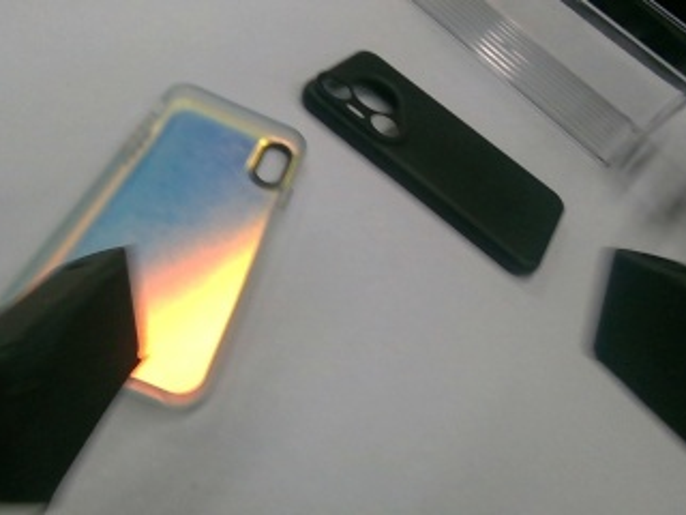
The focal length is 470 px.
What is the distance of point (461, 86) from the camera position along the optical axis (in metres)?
0.34

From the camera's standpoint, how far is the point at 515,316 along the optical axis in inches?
9.44

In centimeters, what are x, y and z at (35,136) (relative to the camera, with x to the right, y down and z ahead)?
(-13.2, -5.2, 18.9)

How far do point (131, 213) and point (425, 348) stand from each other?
0.456ft

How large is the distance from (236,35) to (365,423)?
0.23m

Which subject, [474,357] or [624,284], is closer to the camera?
[624,284]

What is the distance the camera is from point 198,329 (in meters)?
0.17

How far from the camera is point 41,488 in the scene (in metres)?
0.06

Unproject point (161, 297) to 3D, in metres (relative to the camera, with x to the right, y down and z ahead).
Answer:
(-0.070, 0.015, 0.175)

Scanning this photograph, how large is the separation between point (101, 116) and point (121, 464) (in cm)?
15.2

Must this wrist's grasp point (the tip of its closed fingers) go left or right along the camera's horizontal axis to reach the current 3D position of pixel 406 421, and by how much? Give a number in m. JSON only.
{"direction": "right", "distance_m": 0.022}

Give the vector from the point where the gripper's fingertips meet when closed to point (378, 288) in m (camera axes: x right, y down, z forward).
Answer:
(0.013, 0.008, 0.103)

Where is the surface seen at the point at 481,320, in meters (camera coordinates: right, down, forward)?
(0.066, 0.031, 0.229)

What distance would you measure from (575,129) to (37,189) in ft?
1.17

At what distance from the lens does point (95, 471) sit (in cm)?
13.8

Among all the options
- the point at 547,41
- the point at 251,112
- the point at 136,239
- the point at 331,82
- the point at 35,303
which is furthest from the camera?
the point at 547,41

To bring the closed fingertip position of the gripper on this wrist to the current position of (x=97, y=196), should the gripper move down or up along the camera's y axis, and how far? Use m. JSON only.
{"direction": "up", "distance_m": 0.032}

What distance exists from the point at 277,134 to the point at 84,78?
97 mm

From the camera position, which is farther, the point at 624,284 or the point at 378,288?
the point at 378,288

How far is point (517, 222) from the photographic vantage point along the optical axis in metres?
0.27

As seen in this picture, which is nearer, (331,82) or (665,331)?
(665,331)

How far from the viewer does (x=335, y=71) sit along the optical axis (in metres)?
0.27

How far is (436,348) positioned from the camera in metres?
0.21

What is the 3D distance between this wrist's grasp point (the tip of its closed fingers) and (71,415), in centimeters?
6.7

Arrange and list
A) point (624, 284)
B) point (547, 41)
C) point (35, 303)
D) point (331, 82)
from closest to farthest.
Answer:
point (35, 303)
point (624, 284)
point (331, 82)
point (547, 41)

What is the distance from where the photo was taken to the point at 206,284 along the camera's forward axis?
0.605ft

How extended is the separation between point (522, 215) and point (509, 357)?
8.7cm
